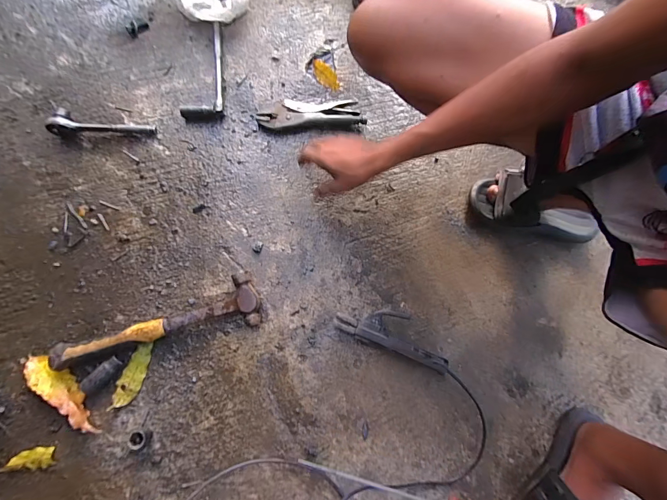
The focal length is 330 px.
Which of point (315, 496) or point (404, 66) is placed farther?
point (315, 496)

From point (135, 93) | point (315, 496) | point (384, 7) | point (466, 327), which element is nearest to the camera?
point (384, 7)

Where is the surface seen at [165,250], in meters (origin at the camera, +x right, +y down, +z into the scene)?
(-0.297, 0.001, 0.579)

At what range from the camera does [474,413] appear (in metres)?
0.54

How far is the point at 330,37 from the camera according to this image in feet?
2.28

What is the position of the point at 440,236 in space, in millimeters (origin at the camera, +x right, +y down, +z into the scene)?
(204, -27, 628)

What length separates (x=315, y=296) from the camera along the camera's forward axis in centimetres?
56.5

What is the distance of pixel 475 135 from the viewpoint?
1.271 feet

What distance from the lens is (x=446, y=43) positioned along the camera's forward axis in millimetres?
407

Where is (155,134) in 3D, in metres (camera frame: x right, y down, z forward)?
(-0.340, -0.220, 0.624)

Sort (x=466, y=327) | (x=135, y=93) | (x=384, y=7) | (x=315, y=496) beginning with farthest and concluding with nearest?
1. (x=135, y=93)
2. (x=466, y=327)
3. (x=315, y=496)
4. (x=384, y=7)

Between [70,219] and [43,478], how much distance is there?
40.8 cm

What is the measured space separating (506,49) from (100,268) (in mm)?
688

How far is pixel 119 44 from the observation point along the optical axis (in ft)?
2.20

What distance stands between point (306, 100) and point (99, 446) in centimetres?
69.0

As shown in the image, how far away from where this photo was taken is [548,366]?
1.938 feet

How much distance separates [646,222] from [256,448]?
23.46 inches

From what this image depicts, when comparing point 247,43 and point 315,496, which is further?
point 247,43

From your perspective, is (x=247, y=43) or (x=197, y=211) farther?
(x=247, y=43)

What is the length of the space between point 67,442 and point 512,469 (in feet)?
2.29

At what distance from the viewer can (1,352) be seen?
20.89 inches

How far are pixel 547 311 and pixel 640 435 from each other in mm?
259

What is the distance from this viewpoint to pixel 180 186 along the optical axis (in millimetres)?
608
